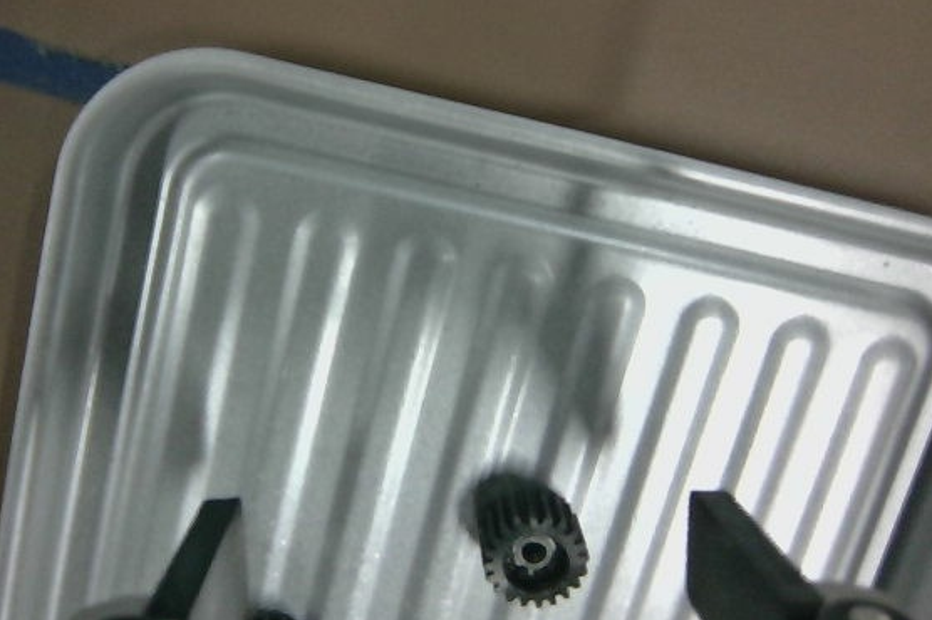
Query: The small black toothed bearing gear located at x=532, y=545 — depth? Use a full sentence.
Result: The small black toothed bearing gear located at x=532, y=545 lies at roughly 15.8 cm from the camera.
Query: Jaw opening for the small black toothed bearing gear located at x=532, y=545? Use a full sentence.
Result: The real width of the small black toothed bearing gear located at x=532, y=545 is roughly 2.0 cm.
